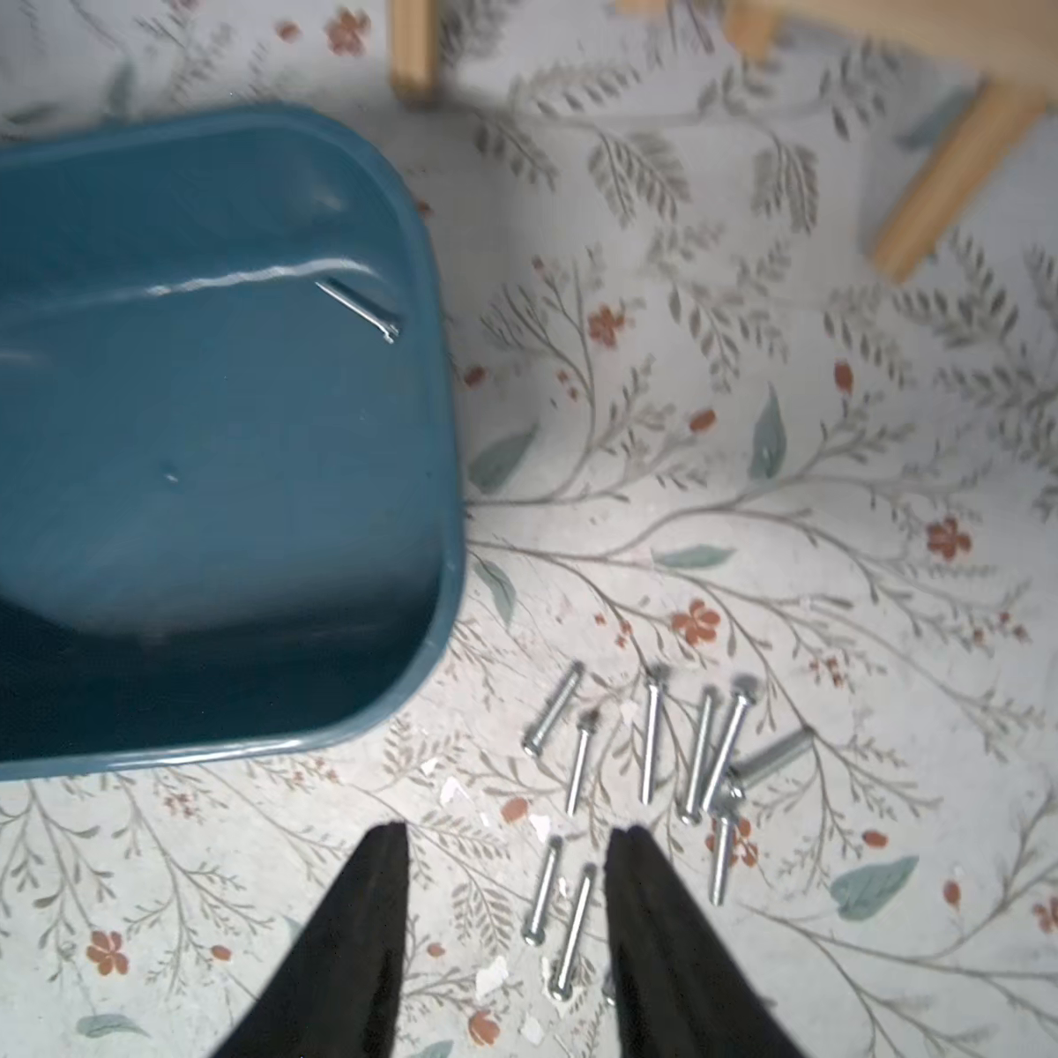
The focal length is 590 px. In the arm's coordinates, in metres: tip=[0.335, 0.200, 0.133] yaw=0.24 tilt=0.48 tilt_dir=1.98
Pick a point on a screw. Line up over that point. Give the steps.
Screw: at (534, 736)
Spot straight below the gripper: (550, 667)
Offset right in the picture ≈ -0.006 m
Offset up in the picture ≈ -0.023 m
Picture right, in the arm's axes = (cos(yaw), sin(yaw)) = (cos(0.24), sin(0.24)) = (0.971, 0.238)
Picture up, in the arm's axes = (-sin(yaw), cos(yaw)) = (-0.238, 0.971)
Move = offset right · picture right + offset up · picture up = -0.006 · (0.971, 0.238) + (-0.023) · (-0.238, 0.971) = (0.000, -0.024) m
New position = tip + move = (0.335, 0.200) + (0.000, -0.024) = (0.335, 0.176) m
Length of the move = √(0.000² + (-0.024)²) = 0.024 m
Lined up to begin with (within 0.02 m)? 0.024 ≥ 0.02, so no
